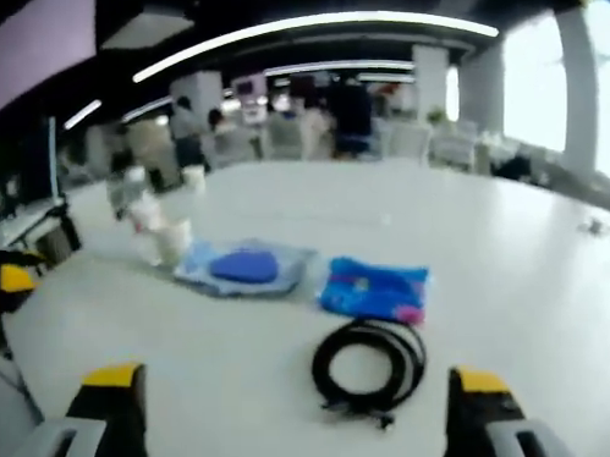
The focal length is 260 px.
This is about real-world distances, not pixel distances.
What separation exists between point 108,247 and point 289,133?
2411 mm

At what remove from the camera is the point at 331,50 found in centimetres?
418.6

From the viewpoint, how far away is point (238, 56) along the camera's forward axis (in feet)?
12.79

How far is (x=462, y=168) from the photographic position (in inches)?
105.76

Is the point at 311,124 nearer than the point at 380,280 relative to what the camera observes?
No

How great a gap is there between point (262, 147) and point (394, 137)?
80.68 inches

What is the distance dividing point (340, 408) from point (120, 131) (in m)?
5.06

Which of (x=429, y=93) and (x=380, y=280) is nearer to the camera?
(x=380, y=280)

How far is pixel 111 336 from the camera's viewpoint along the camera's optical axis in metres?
0.26

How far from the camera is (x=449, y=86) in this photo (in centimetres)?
394.2

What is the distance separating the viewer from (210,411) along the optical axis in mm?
182

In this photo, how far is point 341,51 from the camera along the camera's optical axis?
4.19 m

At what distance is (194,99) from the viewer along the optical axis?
3846 millimetres

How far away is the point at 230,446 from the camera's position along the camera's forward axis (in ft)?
0.49

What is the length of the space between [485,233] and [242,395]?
1.736ft

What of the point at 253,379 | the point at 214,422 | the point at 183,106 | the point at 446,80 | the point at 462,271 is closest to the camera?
the point at 214,422

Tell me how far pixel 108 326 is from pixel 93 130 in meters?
4.83

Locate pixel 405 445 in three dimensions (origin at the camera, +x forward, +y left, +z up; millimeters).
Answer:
(144, -86, -172)

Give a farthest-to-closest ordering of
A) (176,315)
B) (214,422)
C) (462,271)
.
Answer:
1. (462,271)
2. (176,315)
3. (214,422)

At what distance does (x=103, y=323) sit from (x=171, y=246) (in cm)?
16.8

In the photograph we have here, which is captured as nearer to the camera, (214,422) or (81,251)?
(214,422)

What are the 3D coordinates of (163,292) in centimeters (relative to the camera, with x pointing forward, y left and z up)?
(34.6, 21.7, -9.4)

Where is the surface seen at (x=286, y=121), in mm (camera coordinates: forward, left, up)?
(2620, 184, 1151)
